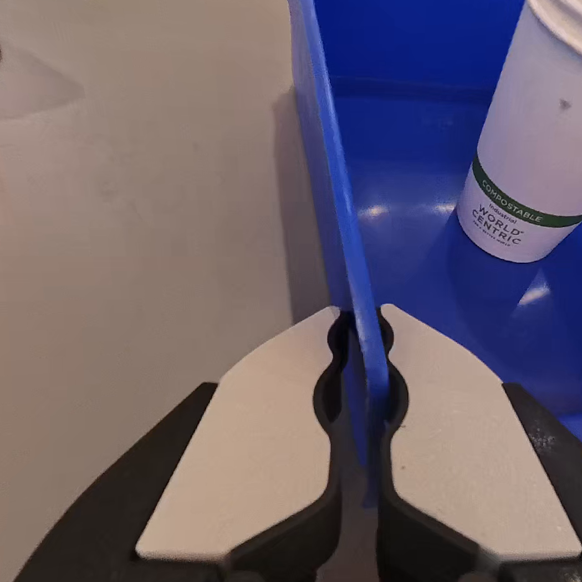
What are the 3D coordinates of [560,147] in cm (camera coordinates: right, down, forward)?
(11.1, -5.8, 17.4)

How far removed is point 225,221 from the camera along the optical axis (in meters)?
0.251

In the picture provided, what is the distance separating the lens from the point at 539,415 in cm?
7.7

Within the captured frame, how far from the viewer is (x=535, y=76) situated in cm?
16.7

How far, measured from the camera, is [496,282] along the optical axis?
22.7 cm

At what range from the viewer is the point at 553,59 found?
0.158 metres

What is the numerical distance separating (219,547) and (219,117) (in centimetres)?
27.8

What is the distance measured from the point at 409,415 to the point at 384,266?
0.157 metres

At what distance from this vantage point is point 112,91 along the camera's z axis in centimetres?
30.9

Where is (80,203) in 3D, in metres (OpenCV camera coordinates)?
(-0.102, -0.041, 0.254)

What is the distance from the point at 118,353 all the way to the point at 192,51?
0.758 ft

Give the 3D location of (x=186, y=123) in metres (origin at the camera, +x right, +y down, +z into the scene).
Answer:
(-0.058, -0.097, 0.295)

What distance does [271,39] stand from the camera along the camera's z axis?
35.6cm

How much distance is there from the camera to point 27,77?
1.020ft

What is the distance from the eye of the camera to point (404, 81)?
0.320 meters
